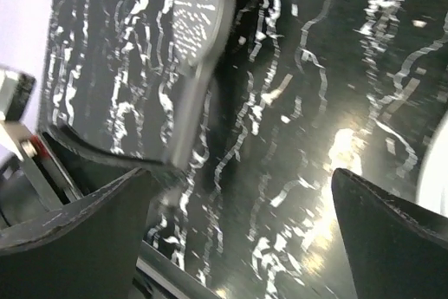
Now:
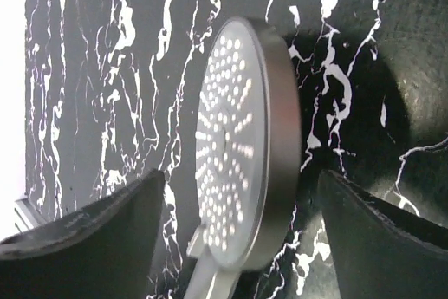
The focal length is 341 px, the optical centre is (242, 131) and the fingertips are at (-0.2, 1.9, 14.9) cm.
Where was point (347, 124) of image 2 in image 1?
[278, 21]
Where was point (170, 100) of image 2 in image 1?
[171, 38]
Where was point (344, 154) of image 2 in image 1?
[278, 37]
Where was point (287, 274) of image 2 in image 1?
[247, 123]
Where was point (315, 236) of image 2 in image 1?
[261, 91]
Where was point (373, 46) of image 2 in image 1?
out of view
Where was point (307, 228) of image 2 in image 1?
[257, 89]
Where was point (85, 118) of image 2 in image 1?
[101, 71]
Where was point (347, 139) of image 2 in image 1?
[278, 28]
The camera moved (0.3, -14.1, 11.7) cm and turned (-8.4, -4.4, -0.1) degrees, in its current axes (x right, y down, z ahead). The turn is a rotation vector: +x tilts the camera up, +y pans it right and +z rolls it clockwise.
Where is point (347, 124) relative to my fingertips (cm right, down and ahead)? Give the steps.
Same point in image 1: (278, 21)
Lens distortion: small
With the camera's turn undone = (278, 21) rotated by (8.4, 4.4, 0.1) degrees = (308, -39)
Shift in y = -39 - 124 = -163 px
Pixels from centre = -39 - 131 = -170 px
Depth = (focal length · move down - pixels from centre · move ahead) / shift = (341 · (-14.1) - (-170) · 11.7) / (-163) = (-4808.1 - (-1989)) / (-163) = -2819.1 / (-163) = 17.3 cm
Right of the camera = (x - centre x) · depth / focal length = (347 - 242) · 17.3 / 341 = 5.3 cm
Down from the camera = (y - centre y) · depth / focal length = (124 - 131) · 17.3 / 341 = -0.4 cm
From the fingertips = (right, down, depth) - fingertips = (5.3, -0.4, 17.3) - (-0.2, 1.9, 14.9) = (5.5, -2.3, 2.4) cm
Would the fingertips close on that exact spot? no
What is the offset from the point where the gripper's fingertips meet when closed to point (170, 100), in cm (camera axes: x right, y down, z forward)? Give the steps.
Same point in image 1: (171, 38)
Lens distortion: small
With the camera's turn undone = (171, 38) rotated by (8.4, 4.4, 0.1) degrees = (195, -17)
Shift in y = -17 - 100 = -117 px
Pixels from centre = -17 - 131 = -148 px
Depth = (focal length · move down - pixels from centre · move ahead) / shift = (341 · (-14.1) - (-148) · 11.7) / (-117) = (-4808.1 - (-1731.6)) / (-117) = -3076.5 / (-117) = 26.3 cm
Right of the camera = (x - centre x) · depth / focal length = (170 - 242) · 26.3 / 341 = -5.6 cm
Down from the camera = (y - centre y) · depth / focal length = (100 - 131) · 26.3 / 341 = -2.4 cm
From the fingertips = (right, down, depth) - fingertips = (-5.6, -2.4, 26.3) - (-0.2, 1.9, 14.9) = (-5.4, -4.3, 11.4) cm
Would the fingertips close on that exact spot? no
